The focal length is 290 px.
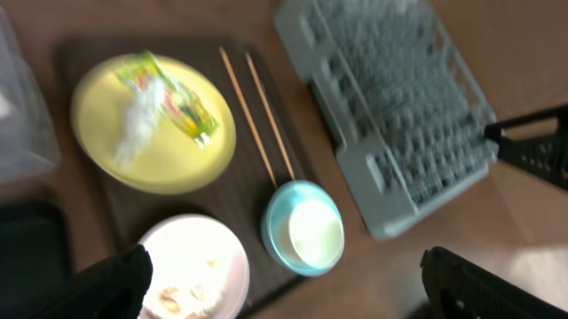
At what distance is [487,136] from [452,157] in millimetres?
442

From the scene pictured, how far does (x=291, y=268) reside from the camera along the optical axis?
34.5cm

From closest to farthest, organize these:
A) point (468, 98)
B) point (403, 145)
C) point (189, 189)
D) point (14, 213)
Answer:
point (14, 213), point (189, 189), point (403, 145), point (468, 98)

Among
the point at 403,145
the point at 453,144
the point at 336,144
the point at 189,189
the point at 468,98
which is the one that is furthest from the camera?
the point at 468,98

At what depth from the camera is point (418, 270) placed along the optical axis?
1.732 ft

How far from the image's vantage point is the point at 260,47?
1.750 feet

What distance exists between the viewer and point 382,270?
19.10 inches

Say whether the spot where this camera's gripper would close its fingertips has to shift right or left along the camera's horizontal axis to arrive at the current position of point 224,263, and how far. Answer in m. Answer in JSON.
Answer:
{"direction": "left", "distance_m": 0.071}

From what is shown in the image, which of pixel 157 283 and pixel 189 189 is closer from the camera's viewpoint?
pixel 157 283

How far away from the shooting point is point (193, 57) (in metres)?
0.445

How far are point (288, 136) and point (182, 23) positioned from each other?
251 millimetres

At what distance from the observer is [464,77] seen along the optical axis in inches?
30.54

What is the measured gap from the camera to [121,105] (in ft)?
1.178

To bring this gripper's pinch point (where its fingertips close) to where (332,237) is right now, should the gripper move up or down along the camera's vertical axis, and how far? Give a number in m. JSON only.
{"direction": "down", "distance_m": 0.065}

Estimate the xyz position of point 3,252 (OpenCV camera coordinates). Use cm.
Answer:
(-25.5, 8.3, 25.9)

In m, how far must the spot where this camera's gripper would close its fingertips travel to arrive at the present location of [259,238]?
0.308

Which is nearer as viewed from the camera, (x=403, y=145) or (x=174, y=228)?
(x=174, y=228)

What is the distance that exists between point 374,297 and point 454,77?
2.117 ft

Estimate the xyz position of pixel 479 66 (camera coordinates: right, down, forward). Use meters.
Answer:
(0.540, -0.264, 0.798)

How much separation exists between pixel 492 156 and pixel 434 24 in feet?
1.288

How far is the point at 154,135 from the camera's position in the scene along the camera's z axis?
0.368 metres

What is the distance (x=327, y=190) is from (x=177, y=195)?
9.49 inches

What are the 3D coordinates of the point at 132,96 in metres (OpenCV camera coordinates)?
(-0.199, -0.083, 0.371)

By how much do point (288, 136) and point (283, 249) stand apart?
0.659ft

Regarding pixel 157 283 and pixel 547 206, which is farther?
pixel 547 206

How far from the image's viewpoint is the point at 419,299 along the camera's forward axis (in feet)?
1.649

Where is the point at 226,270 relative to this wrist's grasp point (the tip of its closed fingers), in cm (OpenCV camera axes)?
(-6.8, 9.5, 24.0)
